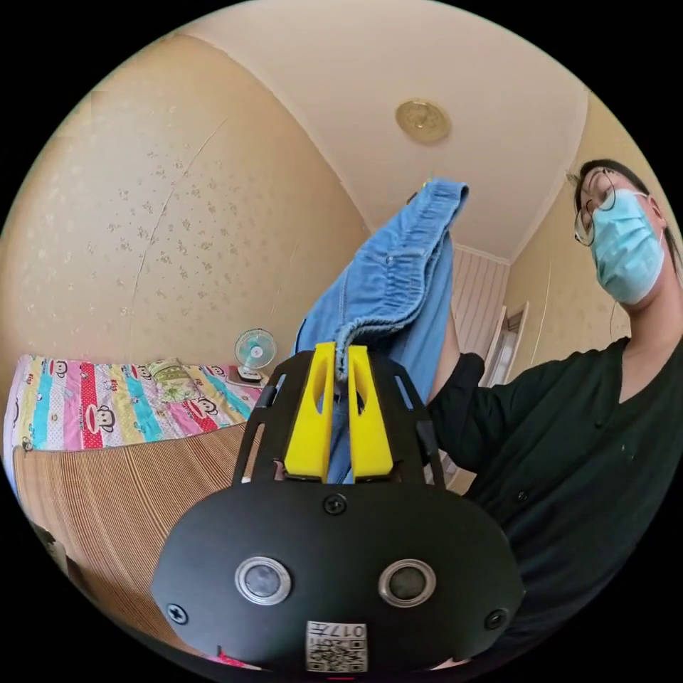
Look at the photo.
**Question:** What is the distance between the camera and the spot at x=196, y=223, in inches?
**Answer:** 41.9 in

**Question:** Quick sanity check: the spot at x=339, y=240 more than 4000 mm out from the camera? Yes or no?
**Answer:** no

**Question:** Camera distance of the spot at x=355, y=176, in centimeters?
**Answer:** 198.6 cm

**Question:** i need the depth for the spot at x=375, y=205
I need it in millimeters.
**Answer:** 2526 mm

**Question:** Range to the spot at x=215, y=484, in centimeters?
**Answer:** 64.5 cm

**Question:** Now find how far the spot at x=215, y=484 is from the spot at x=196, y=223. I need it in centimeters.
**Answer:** 168.9 cm

